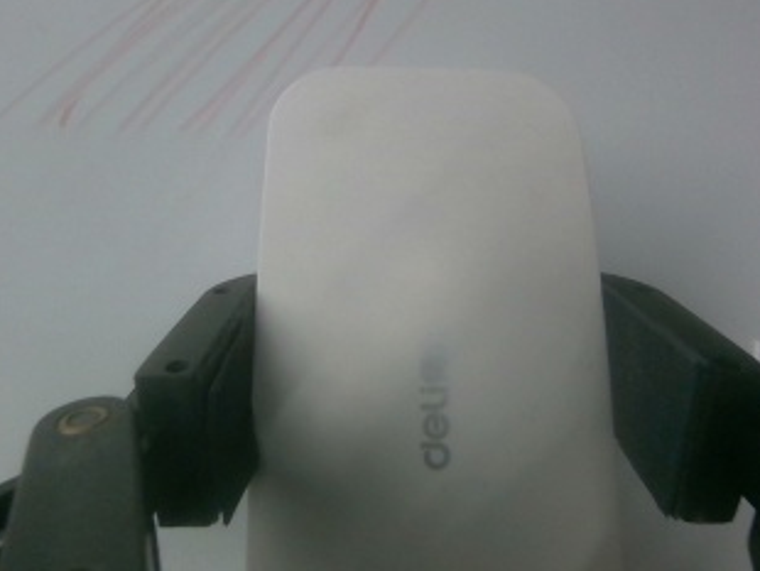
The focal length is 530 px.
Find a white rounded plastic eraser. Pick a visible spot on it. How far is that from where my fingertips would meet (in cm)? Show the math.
Where the fingertips would meet: at (420, 312), depth ≈ 11.4 cm
White rounded plastic eraser: at (430, 393), depth ≈ 8.7 cm
Ahead = object depth − fingertip depth = 8.7 − 11.4 = -2.7 cm
Right of the fingertips ≈ -0.1 cm
Down from the fingertips ≈ 1.2 cm
Distance = √(ahead² + right² + down²) = √((-2.7)² + (-0.1)² + 1.2²) = 3.0 cm
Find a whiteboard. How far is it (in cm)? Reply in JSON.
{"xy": [62, 101], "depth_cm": 12.8}
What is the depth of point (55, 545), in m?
0.047
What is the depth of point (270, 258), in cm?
9.2
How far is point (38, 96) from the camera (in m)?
0.128
